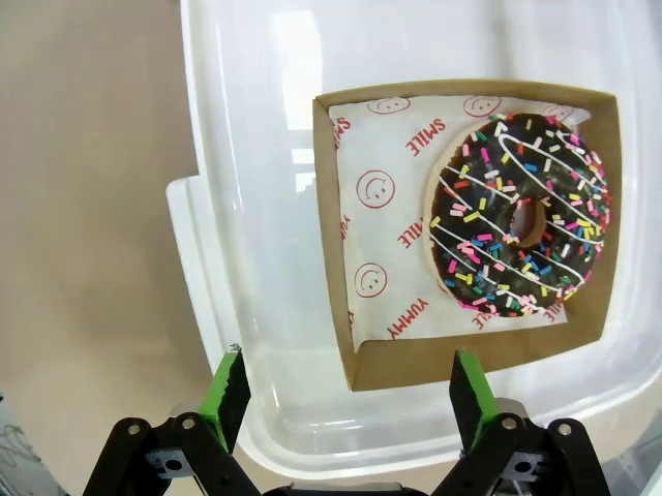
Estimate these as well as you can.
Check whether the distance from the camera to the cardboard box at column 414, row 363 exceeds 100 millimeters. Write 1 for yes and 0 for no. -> 1
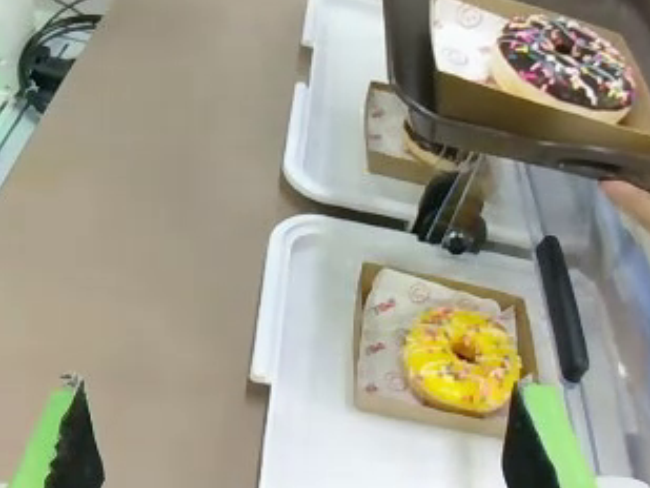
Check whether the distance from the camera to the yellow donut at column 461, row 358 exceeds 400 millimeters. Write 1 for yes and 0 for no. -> 1
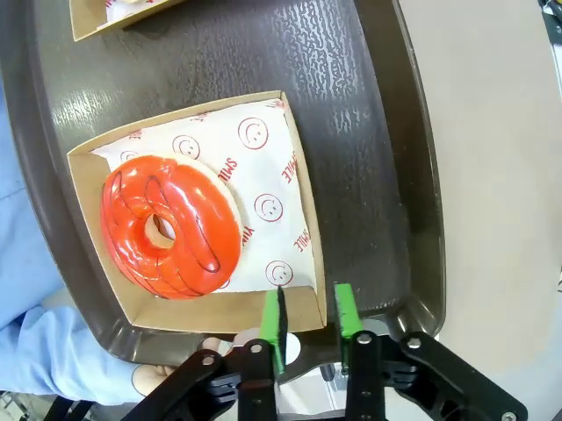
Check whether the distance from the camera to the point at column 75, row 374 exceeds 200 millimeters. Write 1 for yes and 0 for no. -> 1
